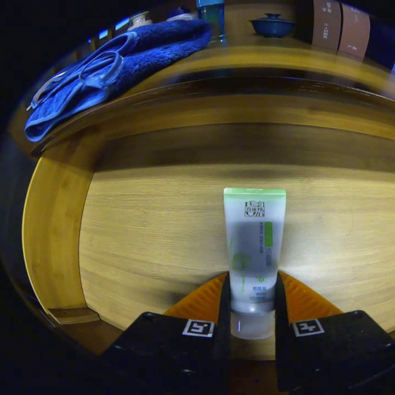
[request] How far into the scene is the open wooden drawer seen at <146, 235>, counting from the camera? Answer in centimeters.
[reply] It's about 18.6 centimeters away.
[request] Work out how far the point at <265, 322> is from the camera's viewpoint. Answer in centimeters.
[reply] 10.1 centimeters, roughly.
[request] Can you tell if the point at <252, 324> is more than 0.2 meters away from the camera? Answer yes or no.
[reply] No.
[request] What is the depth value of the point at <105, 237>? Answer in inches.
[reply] Depth: 8.2 inches.
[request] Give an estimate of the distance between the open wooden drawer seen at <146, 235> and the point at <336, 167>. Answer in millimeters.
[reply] Around 219 millimeters.
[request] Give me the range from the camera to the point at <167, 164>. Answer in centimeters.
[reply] 20.4 centimeters.
